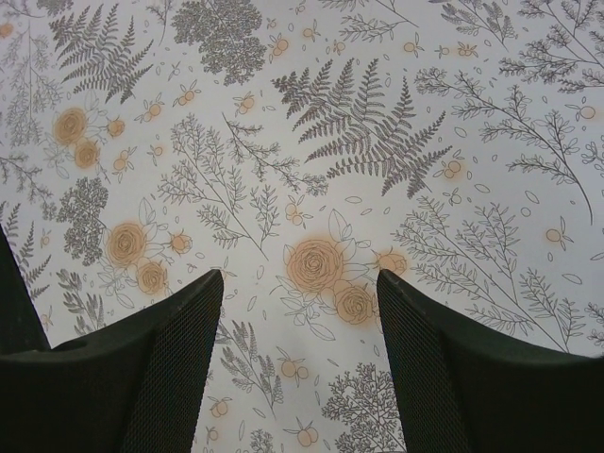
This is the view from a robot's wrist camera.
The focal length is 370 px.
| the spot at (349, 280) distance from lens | 10.6 in |
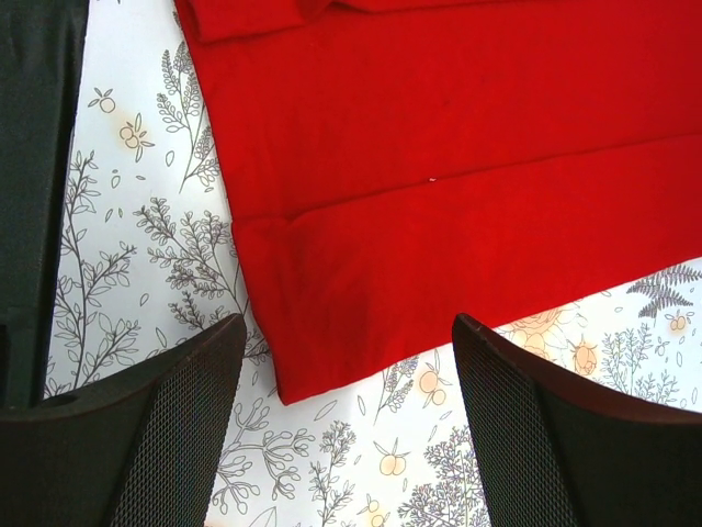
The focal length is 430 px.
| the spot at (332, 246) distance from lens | 7.9 in |
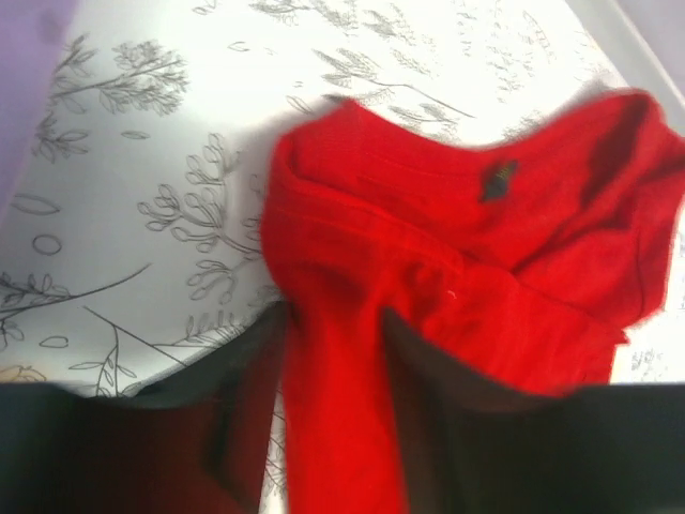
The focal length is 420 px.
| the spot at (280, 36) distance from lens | 4.8 in |
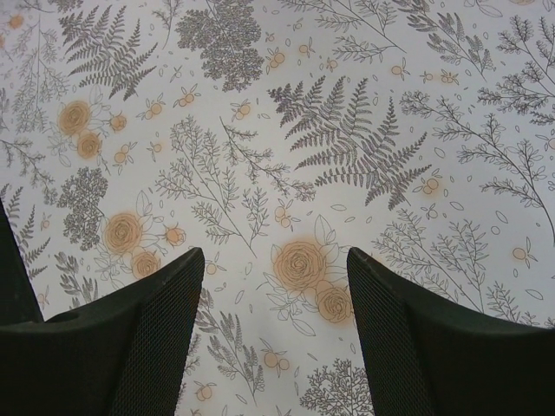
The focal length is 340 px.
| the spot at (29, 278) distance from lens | 13.2 in |
